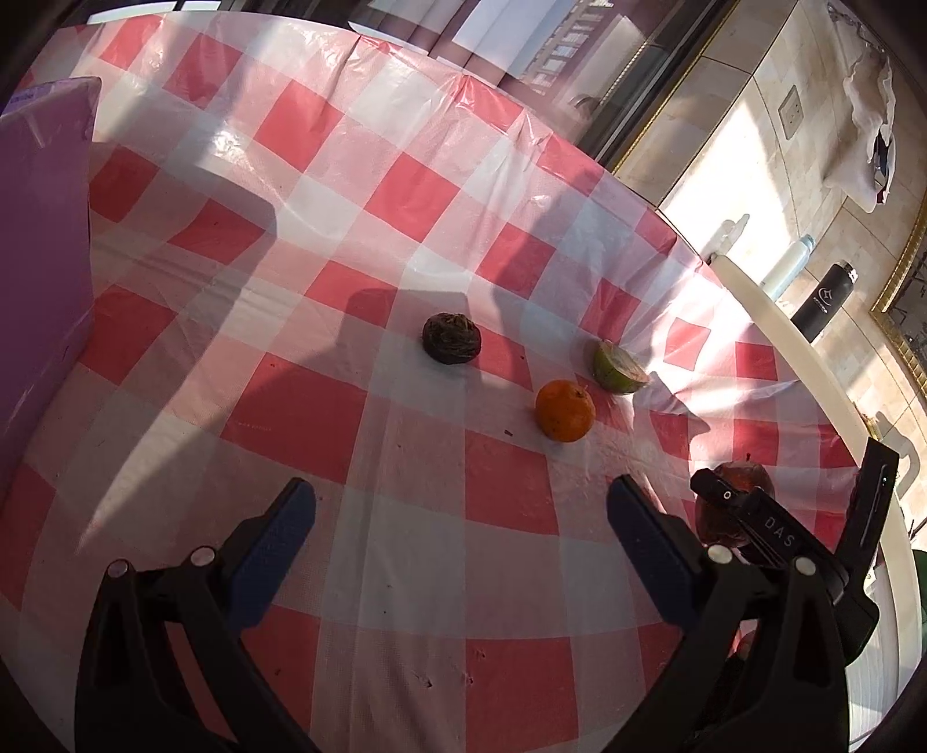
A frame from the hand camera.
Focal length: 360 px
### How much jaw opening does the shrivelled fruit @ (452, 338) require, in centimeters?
Roughly 3.8 centimeters.

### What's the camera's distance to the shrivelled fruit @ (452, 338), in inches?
Roughly 8.7 inches.

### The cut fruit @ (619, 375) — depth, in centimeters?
Roughly 30.4 centimeters.

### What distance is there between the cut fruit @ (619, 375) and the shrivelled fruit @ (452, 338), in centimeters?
Roughly 17.2 centimeters.

